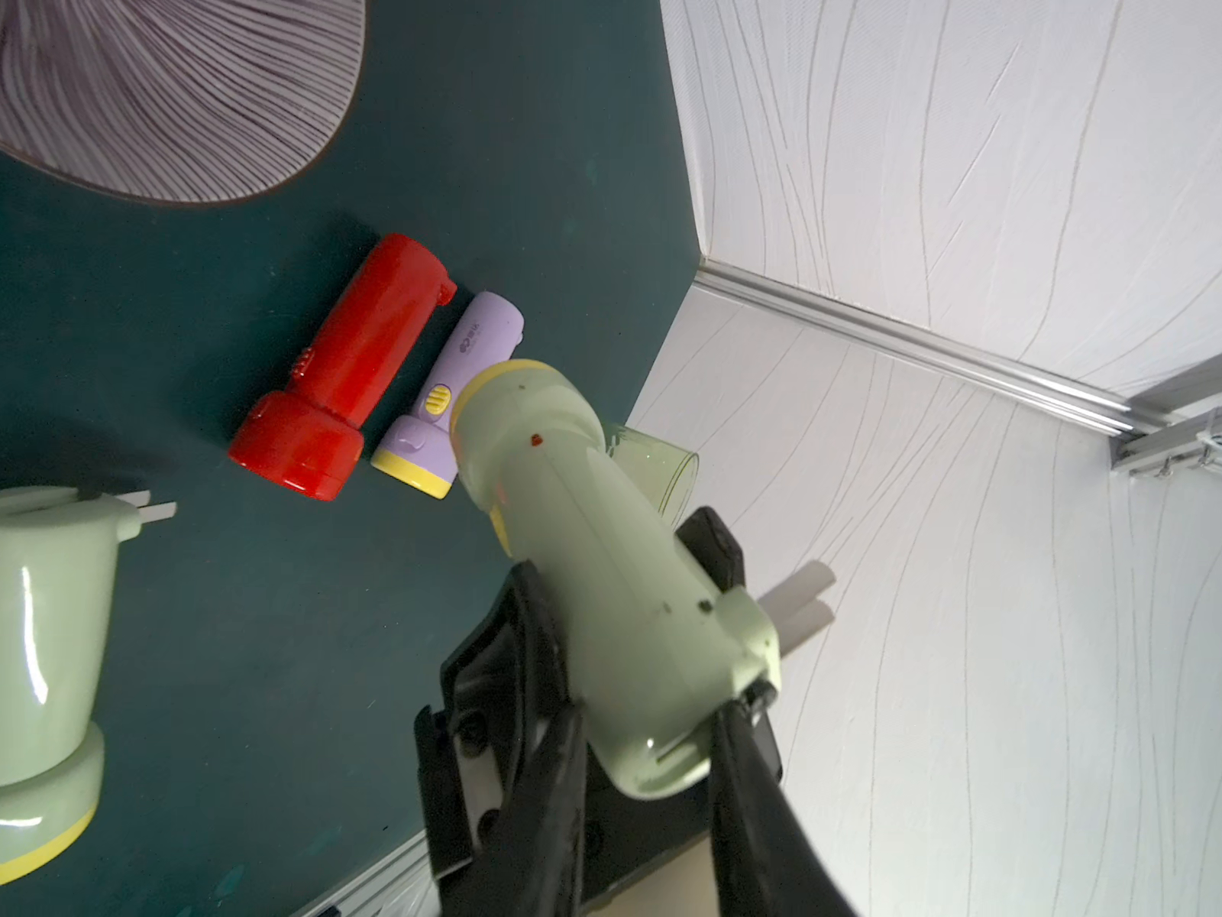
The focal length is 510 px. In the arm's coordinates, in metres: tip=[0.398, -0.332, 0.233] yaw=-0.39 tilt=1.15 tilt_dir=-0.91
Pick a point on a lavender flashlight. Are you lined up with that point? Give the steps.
Lavender flashlight: at (412, 456)
Spot straight below the gripper: (652, 733)
Gap right in the picture ≈ 0.069 m, after correcting for the viewing angle (in raw pixels, the point is left of the landing spot)
Gap up in the picture ≈ -0.126 m, after correcting for the viewing angle (in raw pixels, the point is above the landing spot)
Picture right, in the arm's axes = (cos(yaw), sin(yaw)) = (cos(-0.39), sin(-0.39)) = (0.925, -0.380)
Picture up, in the arm's axes = (-sin(yaw), cos(yaw)) = (0.380, 0.925)
Move = gap right × picture right + gap up × picture up = 0.069 × (0.925, -0.380) + (-0.126) × (0.380, 0.925) = (0.016, -0.143) m
New position = tip + move = (0.398, -0.332) + (0.016, -0.143) = (0.414, -0.475) m
Length of the move = √(0.016² + (-0.143)²) = 0.144 m
Lined up (within 0.02 m)? 0.144 ≥ 0.02, so no
